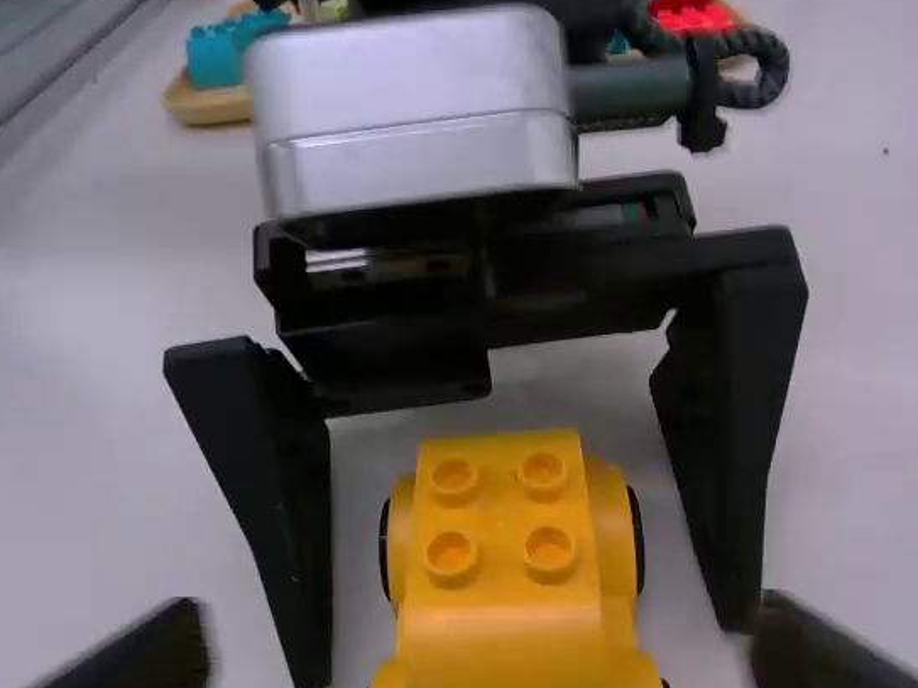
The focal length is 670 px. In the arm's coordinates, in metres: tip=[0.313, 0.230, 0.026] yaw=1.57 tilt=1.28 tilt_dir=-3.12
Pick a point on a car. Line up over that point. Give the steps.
Car: at (508, 602)
Where the gripper would land: (480, 654)
Offset right in the picture ≈ 0.004 m
Offset up in the picture ≈ 0.008 m
Picture right, in the arm's axes = (cos(yaw), sin(yaw)) = (cos(1.57), sin(1.57)) = (0.001, 1.000)
Picture up, in the arm's axes = (-sin(yaw), cos(yaw)) = (-1.000, 0.001)
Move = offset right × picture right + offset up × picture up = 0.004 × (0.001, 1.000) + 0.008 × (-1.000, 0.001) = (-0.008, 0.004) m
Target = tip + move = (0.313, 0.230) + (-0.008, 0.004) = (0.305, 0.234) m
Length of the move = √((-0.008)² + 0.004²) = 0.009 m
Lined up already (within 0.02 m)? 0.009 < 0.02, so yes
